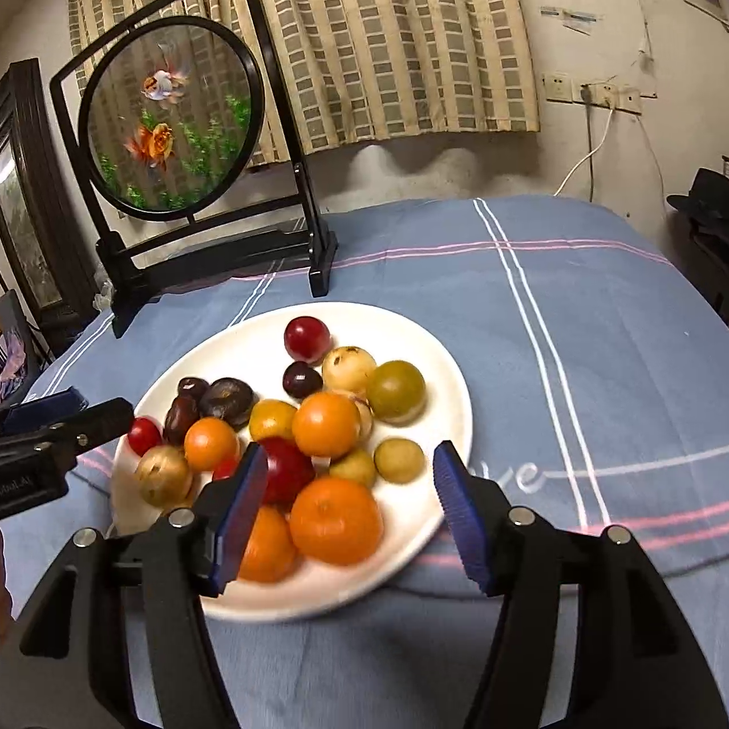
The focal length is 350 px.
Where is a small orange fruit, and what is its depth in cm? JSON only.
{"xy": [327, 421], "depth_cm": 17.7}
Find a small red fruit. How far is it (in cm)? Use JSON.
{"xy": [307, 339], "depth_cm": 27.2}
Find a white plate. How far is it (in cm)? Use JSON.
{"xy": [247, 351], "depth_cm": 30.7}
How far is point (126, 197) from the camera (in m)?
0.40
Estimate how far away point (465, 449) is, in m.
0.17
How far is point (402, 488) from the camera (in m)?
0.19
